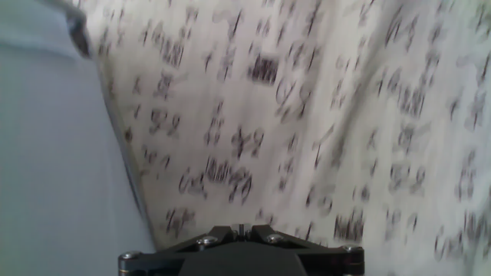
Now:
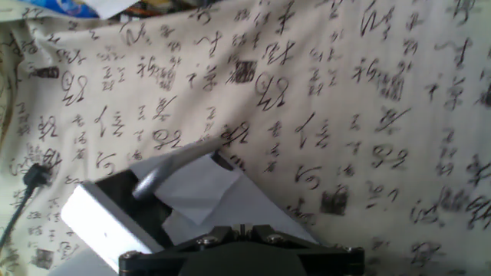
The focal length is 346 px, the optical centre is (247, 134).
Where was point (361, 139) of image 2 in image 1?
[142, 101]
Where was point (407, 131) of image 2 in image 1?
[182, 98]
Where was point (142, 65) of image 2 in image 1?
out of view
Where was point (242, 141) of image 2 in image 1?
hidden
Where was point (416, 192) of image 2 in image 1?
[186, 159]
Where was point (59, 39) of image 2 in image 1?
out of view
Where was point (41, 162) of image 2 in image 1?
out of view
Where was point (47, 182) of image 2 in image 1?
out of view
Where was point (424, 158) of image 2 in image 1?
[196, 126]
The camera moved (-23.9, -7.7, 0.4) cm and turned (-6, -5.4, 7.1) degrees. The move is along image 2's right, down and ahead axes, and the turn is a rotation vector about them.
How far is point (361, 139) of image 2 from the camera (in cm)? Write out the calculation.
In image 1: (142, 101)
Lens distortion: small
Without the rotation = (142, 101) rotated by (6, 5.4, -7.1) degrees = (170, 76)
Disparity in x = 170 - 361 = -191 px
Pixels from centre = 170 - 247 = -77 px
Depth = (focal length · move right - pixels from centre · move ahead) / disparity = (346 · (-23.9) - (-77) · 0.4) / (-191) = (-8269.4 - (-30.8)) / (-191) = -8238.6 / (-191) = 43.1 cm
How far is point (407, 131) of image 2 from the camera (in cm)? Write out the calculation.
In image 1: (182, 98)
Lens distortion: small
Without the rotation = (182, 98) rotated by (6, 5.4, -7.1) degrees = (208, 68)
Disparity in x = 208 - 407 = -199 px
Pixels from centre = 208 - 247 = -39 px
Depth = (focal length · move right - pixels from centre · move ahead) / disparity = (346 · (-23.9) - (-39) · 0.4) / (-199) = (-8269.4 - (-15.6)) / (-199) = -8253.8 / (-199) = 41.5 cm
